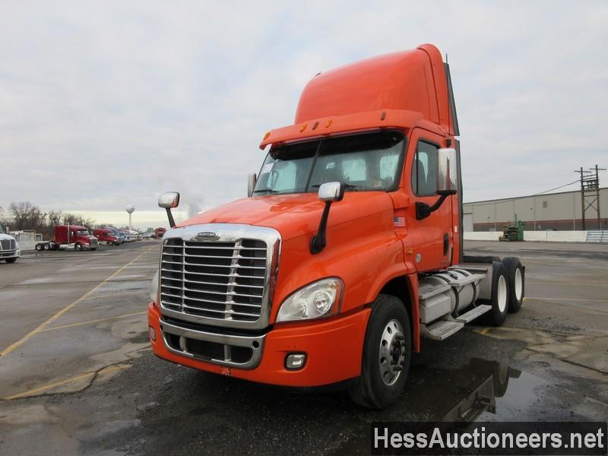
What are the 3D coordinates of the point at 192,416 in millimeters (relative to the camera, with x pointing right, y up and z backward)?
(-981, -1657, -3594)

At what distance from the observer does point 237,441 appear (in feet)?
10.3

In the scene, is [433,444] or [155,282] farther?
[155,282]

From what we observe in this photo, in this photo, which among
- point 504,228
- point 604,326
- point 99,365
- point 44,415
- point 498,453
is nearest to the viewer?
point 498,453

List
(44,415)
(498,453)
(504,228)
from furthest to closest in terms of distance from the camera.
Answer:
(504,228)
(44,415)
(498,453)

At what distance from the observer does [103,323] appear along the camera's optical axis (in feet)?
24.3

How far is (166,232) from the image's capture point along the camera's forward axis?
3.97 m

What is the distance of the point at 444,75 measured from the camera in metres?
6.06

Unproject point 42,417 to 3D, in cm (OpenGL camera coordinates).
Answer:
(-236, -171, -368)

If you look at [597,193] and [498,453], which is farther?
[597,193]

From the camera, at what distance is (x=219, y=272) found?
11.0 ft

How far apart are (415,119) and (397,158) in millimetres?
582

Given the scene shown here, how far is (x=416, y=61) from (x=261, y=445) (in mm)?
4839

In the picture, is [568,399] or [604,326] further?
[604,326]

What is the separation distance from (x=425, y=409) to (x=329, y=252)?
1.69 m

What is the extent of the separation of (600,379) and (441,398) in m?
1.87

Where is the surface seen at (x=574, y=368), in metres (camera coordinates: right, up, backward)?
(3.09, -1.61, -4.67)

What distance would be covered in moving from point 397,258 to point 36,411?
3.68m

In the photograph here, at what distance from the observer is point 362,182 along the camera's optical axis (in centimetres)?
438

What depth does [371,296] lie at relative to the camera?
3416mm

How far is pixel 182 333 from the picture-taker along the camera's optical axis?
355 cm

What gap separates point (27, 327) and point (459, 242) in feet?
24.7

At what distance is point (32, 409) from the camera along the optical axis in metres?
3.86
